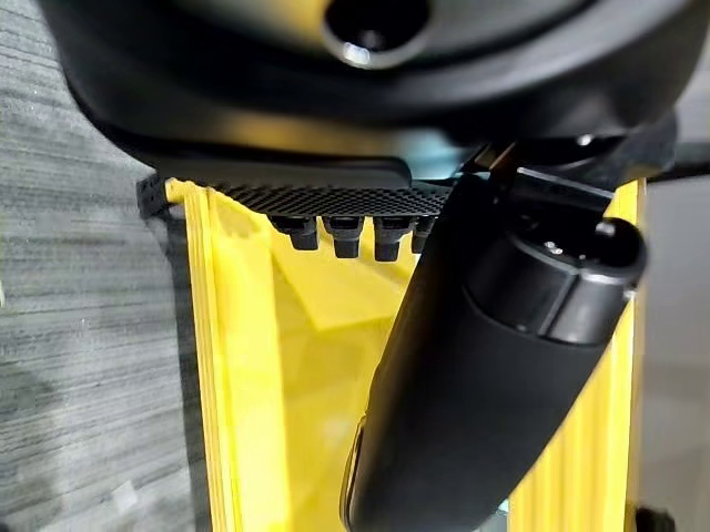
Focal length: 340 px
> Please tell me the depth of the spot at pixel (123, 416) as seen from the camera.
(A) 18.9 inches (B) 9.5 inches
(A) 18.9 inches
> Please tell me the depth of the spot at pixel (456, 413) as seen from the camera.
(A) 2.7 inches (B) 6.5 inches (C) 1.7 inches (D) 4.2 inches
(A) 2.7 inches
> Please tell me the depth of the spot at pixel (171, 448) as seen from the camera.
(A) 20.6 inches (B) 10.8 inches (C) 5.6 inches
(A) 20.6 inches
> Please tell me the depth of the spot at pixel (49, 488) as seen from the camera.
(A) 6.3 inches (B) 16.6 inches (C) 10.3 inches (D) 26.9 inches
(B) 16.6 inches
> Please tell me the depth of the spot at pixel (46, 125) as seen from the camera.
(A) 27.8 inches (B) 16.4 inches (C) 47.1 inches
(B) 16.4 inches
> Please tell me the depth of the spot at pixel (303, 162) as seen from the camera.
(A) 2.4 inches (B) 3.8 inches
(A) 2.4 inches
